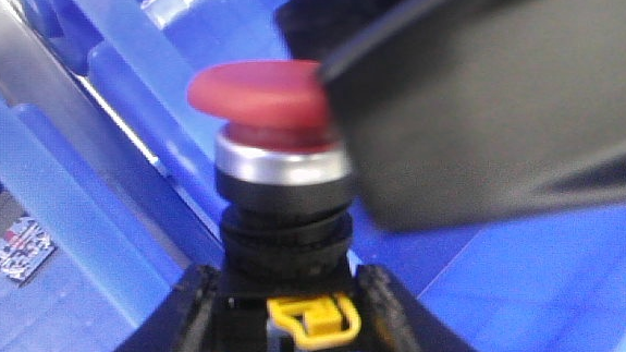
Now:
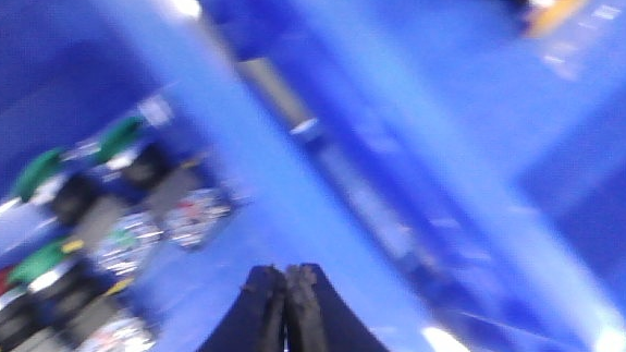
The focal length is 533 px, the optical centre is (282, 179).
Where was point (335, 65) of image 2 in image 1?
[139, 87]
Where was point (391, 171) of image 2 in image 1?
[203, 194]
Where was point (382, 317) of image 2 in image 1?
hidden
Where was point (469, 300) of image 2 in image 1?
hidden
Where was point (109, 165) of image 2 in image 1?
out of view
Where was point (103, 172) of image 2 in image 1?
out of view
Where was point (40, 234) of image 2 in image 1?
out of view
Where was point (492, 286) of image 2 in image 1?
hidden
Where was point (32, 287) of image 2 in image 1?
out of view
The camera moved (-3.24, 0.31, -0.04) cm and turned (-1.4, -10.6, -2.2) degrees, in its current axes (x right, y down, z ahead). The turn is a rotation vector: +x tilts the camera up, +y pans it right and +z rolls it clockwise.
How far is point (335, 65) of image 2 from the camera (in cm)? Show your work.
Match in image 1: (139, 87)
Lens distortion: small
Corrected for the turn = (139, 87) rotated by (1.4, 10.6, 2.2) degrees = (244, 73)
Parallax in x = 244 - 335 = -91 px
Pixels from centre = 244 - 282 = -38 px
Depth = (focal length * move right - pixels from centre * move ahead) / parallax = (533 * (-3.24) - (-38) * (-0.04)) / (-91) = (-1726.92 - 1.52) / (-91) = -1728.44 / (-91) = 19.0 cm
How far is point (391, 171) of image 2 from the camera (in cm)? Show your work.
Match in image 1: (203, 194)
Lens distortion: small
Corrected for the turn = (203, 194) rotated by (1.4, 10.6, 2.2) degrees = (302, 180)
Parallax in x = 302 - 391 = -89 px
Pixels from centre = 302 - 282 = 20 px
Depth = (focal length * move right - pixels from centre * move ahead) / parallax = (533 * (-3.24) - 20 * (-0.04)) / (-89) = (-1726.92 - (-0.8)) / (-89) = -1726.12 / (-89) = 19.4 cm
